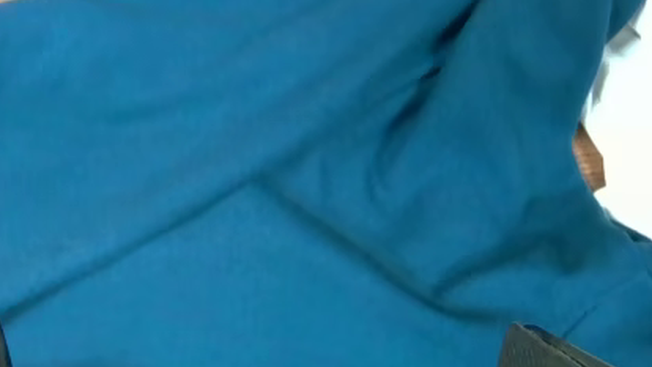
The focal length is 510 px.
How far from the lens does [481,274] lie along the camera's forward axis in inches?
11.44

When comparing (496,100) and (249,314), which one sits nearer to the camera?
(249,314)

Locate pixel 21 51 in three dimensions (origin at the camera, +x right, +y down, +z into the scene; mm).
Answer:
(-182, -79, 282)

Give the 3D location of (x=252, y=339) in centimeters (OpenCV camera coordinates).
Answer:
(-4.0, 8.5, 27.9)

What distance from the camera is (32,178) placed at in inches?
11.02

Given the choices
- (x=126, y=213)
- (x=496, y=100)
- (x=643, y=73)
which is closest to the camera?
(x=126, y=213)

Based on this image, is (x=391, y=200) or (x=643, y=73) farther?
(x=643, y=73)

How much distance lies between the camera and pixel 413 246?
11.58 inches

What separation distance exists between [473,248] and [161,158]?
18.3cm

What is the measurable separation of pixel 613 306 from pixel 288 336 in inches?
6.81

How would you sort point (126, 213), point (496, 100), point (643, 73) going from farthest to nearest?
point (643, 73)
point (496, 100)
point (126, 213)

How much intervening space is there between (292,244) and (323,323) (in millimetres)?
46

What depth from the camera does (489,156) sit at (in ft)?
0.994

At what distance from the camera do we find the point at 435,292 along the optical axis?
0.946 feet

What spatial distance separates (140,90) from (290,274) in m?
0.139

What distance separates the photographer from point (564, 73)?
310 mm

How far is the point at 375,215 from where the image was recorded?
0.297 meters

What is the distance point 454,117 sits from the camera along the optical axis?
0.305 metres

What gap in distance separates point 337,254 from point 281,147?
2.70 inches

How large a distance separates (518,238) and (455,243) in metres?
0.035

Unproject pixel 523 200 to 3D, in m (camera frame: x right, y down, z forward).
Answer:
(0.108, 0.009, 0.298)

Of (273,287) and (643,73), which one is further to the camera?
(643,73)

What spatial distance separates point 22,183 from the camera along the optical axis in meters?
0.279
